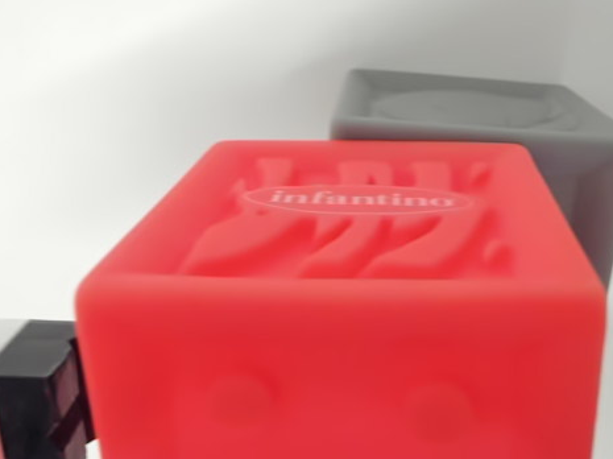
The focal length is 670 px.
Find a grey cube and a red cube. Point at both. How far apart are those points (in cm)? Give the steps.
Grey cube: at (583, 151), depth ≈ 11.4 cm
Red cube: at (331, 310), depth ≈ 6.5 cm
Difference in the image plane ≈ 4.2 cm
Depth difference = 11.4 - 6.5 = 4.9 cm
Straight-line distance = √(difference in the image plane² + depth difference²) = √(4.2² + 4.9²) = 6.5 cm
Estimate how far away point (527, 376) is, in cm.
6.9
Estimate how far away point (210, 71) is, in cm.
16.4
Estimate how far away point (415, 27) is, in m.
0.160
